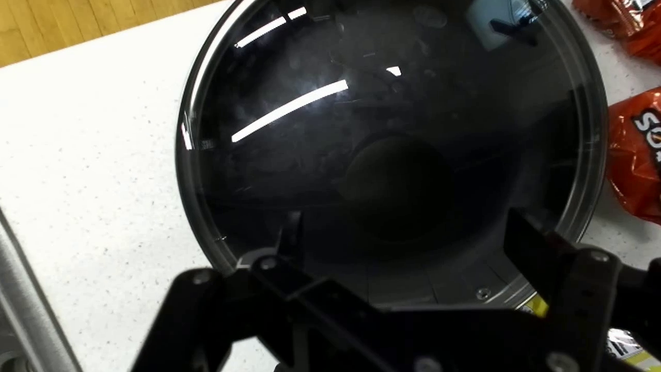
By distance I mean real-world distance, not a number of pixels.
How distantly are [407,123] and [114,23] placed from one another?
1142 millimetres

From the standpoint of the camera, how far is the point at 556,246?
0.123 metres

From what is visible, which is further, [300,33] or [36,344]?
[36,344]

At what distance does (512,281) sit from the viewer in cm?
28.8

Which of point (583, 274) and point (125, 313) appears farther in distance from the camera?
point (125, 313)

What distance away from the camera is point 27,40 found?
112.2 cm

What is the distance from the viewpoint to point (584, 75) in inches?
9.27

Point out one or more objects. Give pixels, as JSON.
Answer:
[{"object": "knob", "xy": [397, 188]}]

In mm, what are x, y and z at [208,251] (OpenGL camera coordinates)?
(-90, -50, -269)

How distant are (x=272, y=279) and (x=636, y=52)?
1.023 feet

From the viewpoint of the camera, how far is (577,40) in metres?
0.228

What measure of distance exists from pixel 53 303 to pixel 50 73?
21.0cm

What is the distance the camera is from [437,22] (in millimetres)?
279

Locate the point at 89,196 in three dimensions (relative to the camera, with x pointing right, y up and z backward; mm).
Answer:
(-211, -13, -325)

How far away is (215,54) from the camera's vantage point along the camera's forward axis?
237mm

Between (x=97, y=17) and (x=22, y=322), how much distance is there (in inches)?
40.97

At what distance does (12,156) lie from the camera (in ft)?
1.042

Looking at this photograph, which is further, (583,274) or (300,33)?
(300,33)
